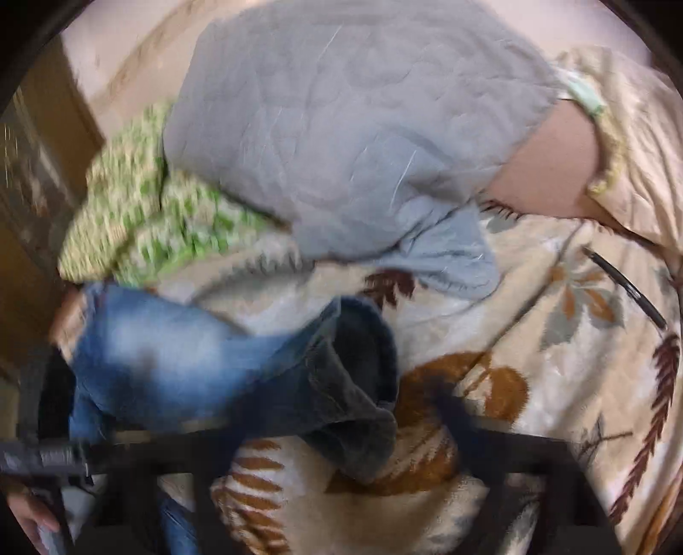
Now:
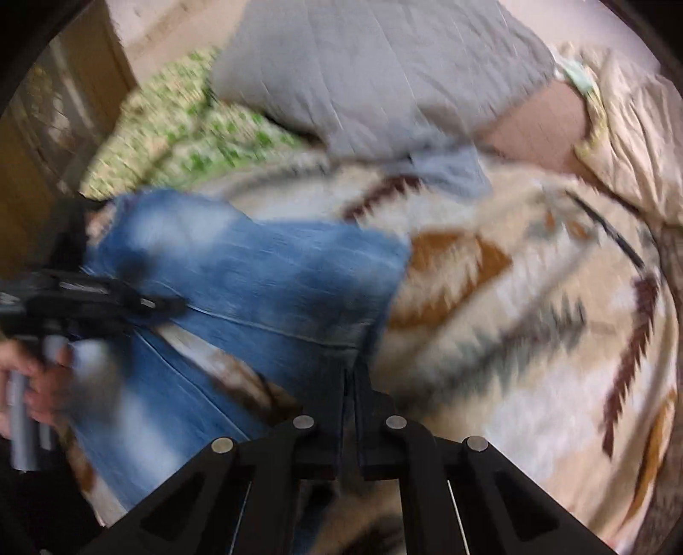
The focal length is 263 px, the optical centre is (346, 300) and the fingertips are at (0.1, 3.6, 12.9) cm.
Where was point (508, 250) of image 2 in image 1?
[523, 371]
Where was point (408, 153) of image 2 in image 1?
[395, 242]
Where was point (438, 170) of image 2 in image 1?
[434, 259]
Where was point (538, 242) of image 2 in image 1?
[557, 343]
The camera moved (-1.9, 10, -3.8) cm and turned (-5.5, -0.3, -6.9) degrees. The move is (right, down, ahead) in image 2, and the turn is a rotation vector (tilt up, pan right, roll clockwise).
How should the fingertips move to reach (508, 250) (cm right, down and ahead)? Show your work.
Match in image 1: (523, 371)
Lens distortion: too large to triangulate
Depth ≈ 20.6 cm
Right of the camera ≈ 14.9 cm
Down from the camera ≈ -4.6 cm
From the fingertips = (right, down, depth) - fingertips = (14.9, -4.6, 20.6) - (0.1, 3.6, 12.9) = (14.8, -8.2, 7.7) cm
Between the fingers? no
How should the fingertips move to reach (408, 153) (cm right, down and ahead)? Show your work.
Match in image 1: (395, 242)
Lens distortion: too large to triangulate
Depth ≈ 26.3 cm
Right of the camera ≈ 7.2 cm
Down from the camera ≈ -17.0 cm
From the fingertips = (right, down, depth) - fingertips = (7.2, -17.0, 26.3) - (0.1, 3.6, 12.9) = (7.1, -20.6, 13.4) cm
Between the fingers? no
